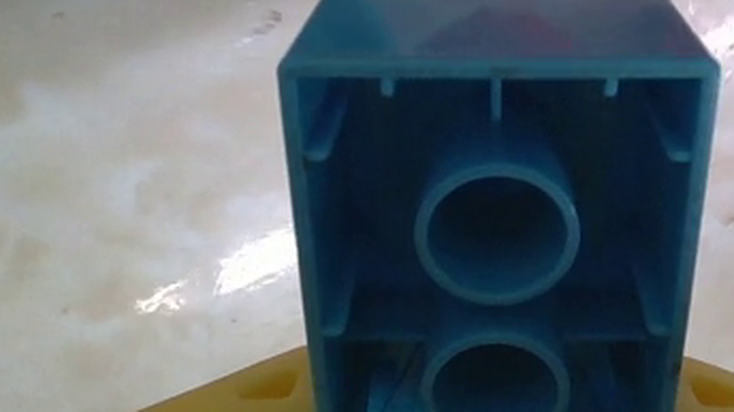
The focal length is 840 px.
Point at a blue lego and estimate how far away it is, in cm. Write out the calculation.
Location: (496, 148)
Edges: (304, 293), (690, 293)
Apparent size = 690 − 304 = 386 px
Physical size ≈ 3.1 cm
Depth = focal length × physical size / apparent size = 840 × 3.1 / 386 = 6.7 cm
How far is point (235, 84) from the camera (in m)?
0.165
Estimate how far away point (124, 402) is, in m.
0.177
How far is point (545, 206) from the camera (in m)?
0.074
